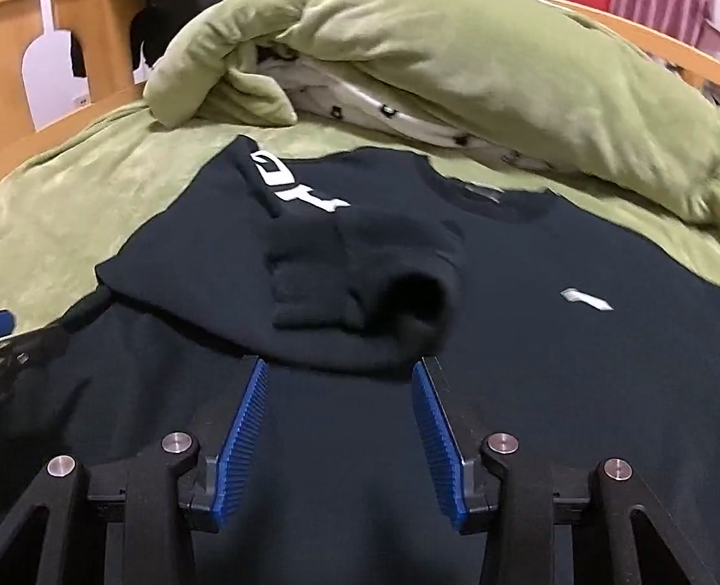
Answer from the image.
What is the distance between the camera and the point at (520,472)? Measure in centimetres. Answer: 6.5
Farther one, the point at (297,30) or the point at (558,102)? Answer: point at (297,30)
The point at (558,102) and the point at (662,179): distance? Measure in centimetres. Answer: 17.9
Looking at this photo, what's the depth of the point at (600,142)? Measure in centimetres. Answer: 40.1
